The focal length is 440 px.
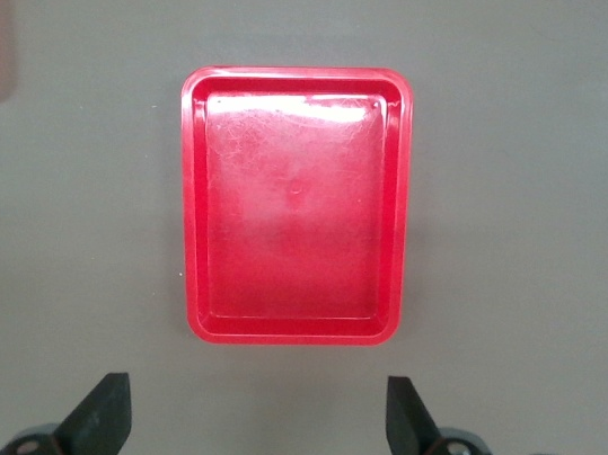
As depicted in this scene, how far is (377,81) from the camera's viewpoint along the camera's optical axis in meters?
0.499

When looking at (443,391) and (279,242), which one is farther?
(443,391)

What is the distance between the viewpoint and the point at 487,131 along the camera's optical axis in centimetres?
53.8

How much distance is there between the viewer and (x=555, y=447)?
2.025 feet

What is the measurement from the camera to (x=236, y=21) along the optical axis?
0.508 metres

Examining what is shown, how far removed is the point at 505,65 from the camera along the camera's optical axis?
0.525 metres

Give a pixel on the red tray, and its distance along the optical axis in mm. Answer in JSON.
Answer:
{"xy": [298, 206], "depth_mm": 546}

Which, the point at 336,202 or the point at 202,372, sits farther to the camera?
the point at 202,372

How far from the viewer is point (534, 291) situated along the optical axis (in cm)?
57.6

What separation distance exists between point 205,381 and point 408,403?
51.2 centimetres

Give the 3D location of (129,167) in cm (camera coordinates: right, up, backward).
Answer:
(-21.7, 7.5, -53.4)

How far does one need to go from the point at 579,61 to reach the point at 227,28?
1.383 ft

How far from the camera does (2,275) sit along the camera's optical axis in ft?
1.812

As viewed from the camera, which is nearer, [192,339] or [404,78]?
[404,78]

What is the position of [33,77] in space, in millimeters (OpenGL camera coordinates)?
(-326, 181, -511)

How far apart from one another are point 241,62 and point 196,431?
49.4cm

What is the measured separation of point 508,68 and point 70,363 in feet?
2.217

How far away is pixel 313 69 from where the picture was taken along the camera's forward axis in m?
0.497
